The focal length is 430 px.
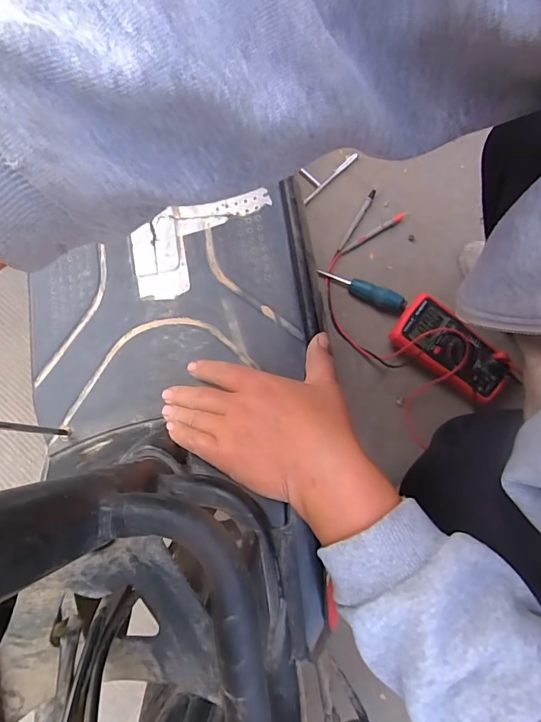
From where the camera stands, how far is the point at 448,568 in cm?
23.9

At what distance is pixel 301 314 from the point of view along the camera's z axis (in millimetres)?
373

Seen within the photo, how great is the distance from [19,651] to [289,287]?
30.8cm

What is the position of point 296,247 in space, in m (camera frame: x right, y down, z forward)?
(0.024, -0.104, 0.395)

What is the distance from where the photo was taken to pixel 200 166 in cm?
18.2

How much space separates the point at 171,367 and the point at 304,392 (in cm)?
13.4

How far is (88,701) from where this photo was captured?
20.3 cm

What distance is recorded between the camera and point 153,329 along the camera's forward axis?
1.292ft

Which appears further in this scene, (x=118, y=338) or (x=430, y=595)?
(x=118, y=338)

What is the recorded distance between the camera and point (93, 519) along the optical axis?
20.7 centimetres

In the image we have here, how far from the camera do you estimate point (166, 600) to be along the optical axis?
0.755ft

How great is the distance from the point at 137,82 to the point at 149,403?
27.7 centimetres

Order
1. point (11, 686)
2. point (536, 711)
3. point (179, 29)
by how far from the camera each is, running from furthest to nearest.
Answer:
1. point (11, 686)
2. point (536, 711)
3. point (179, 29)

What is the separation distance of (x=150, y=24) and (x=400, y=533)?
0.265 meters

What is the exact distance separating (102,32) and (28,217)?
66mm

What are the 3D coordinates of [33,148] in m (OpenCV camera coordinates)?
(-0.075, -0.068, 0.137)

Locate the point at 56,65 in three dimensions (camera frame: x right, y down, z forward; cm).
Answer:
(-6.5, -9.0, 13.1)

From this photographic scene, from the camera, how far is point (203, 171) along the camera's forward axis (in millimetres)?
185

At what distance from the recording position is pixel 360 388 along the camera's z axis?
681mm

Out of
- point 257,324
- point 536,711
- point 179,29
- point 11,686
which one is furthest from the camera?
point 257,324

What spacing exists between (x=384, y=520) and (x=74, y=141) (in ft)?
0.796

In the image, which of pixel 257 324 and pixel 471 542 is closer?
pixel 471 542
